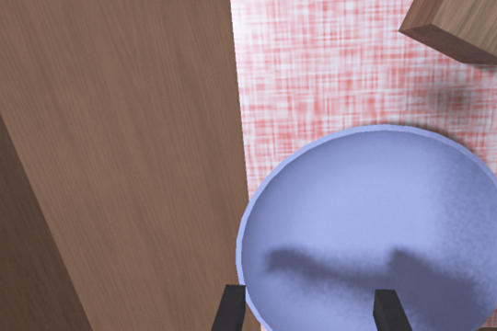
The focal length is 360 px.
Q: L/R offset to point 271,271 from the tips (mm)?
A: left 24 mm
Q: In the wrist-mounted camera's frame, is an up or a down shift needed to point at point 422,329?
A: down
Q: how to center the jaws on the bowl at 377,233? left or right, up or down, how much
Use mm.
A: right 48 mm, up 7 mm
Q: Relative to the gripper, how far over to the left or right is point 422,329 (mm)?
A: right 77 mm
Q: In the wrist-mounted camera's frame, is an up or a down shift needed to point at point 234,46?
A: up
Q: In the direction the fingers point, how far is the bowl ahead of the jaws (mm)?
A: 61 mm
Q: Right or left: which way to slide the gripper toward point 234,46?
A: left
